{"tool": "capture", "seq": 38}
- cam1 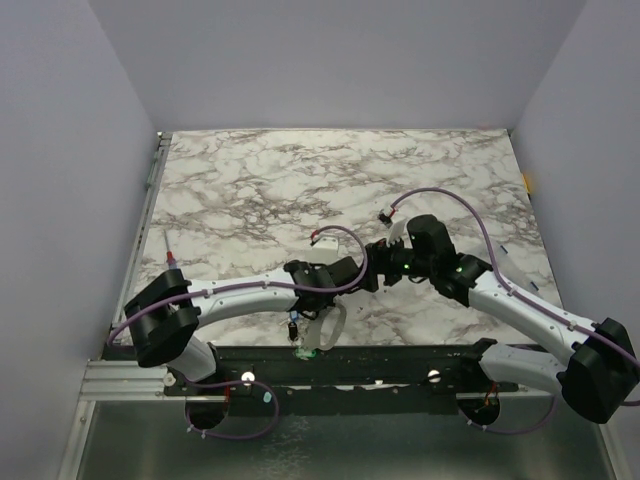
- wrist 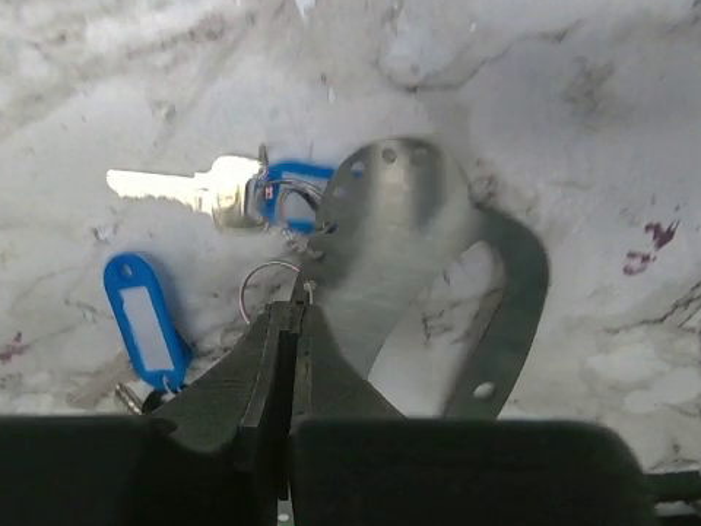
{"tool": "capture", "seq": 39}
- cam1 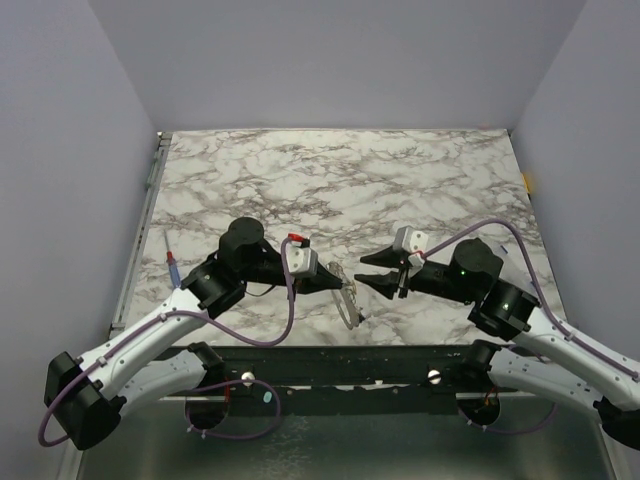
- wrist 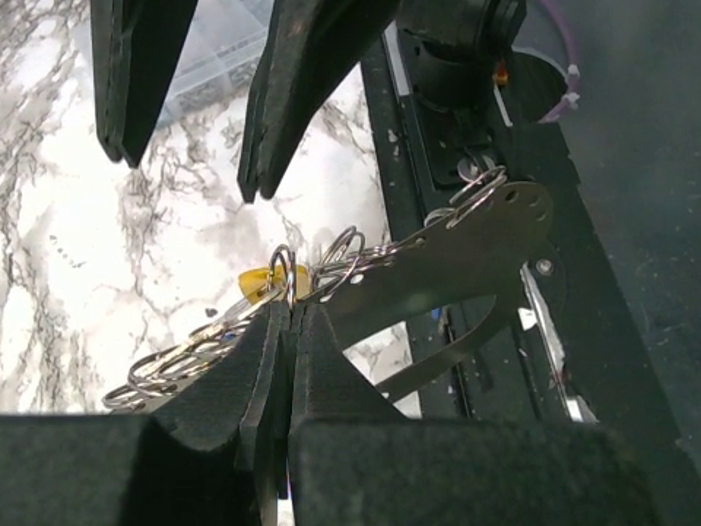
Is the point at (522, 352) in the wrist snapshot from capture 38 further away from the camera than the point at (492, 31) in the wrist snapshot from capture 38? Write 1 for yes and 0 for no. 1
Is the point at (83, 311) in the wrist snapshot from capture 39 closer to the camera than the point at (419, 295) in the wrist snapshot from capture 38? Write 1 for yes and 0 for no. 0
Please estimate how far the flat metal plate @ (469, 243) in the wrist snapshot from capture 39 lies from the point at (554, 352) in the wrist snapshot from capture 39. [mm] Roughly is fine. 260 mm
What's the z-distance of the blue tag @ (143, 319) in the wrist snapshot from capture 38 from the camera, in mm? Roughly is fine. 187 mm
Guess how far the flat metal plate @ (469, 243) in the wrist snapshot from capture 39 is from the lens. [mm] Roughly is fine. 164 mm
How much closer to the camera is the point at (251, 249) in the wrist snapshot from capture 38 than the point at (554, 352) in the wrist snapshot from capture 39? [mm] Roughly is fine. 209 mm
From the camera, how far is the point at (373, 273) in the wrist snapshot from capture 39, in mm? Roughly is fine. 158 mm
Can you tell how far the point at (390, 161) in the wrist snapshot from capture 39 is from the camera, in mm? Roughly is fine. 487 mm
